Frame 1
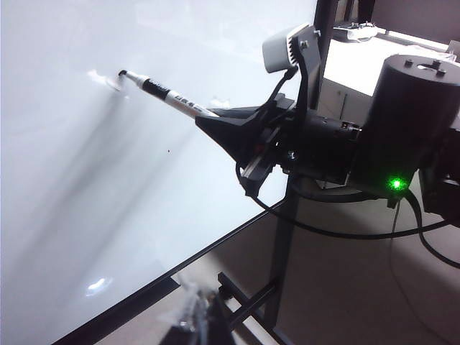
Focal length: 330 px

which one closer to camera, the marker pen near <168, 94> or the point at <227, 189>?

the marker pen near <168, 94>

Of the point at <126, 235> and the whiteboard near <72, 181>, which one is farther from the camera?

the point at <126, 235>

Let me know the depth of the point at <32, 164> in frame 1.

0.335 m

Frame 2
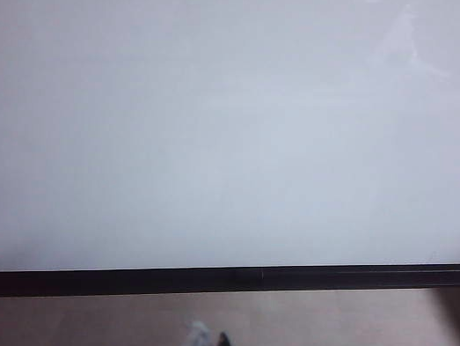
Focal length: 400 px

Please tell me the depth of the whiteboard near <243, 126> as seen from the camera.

0.393 m

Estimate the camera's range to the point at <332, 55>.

0.367 m

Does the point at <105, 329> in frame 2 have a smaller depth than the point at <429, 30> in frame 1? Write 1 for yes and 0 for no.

1

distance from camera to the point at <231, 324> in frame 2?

0.407 m

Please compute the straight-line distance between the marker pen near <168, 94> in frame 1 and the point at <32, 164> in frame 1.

0.156 m

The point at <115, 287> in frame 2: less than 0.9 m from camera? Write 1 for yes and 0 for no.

1

